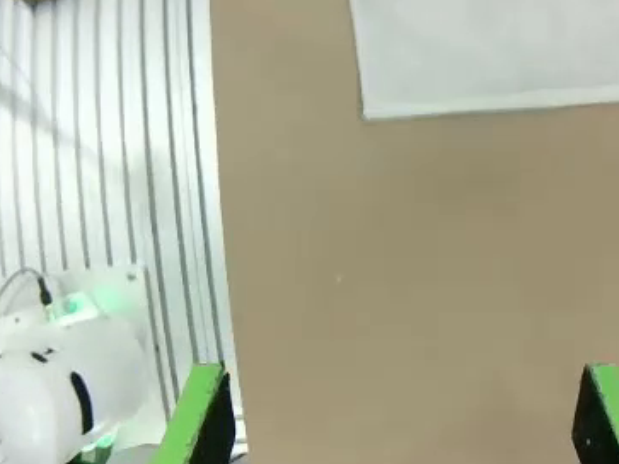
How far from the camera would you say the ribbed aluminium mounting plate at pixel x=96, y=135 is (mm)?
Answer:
Around 721 mm.
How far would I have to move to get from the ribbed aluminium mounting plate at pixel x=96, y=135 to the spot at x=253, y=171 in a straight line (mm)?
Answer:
Around 260 mm.
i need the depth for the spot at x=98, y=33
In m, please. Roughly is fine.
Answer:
Around 0.72 m.
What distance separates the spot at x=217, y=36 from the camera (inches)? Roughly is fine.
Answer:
Around 23 in.
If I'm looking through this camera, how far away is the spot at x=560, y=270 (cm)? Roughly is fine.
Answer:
Around 57 cm.
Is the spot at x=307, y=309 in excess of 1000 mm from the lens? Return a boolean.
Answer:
False
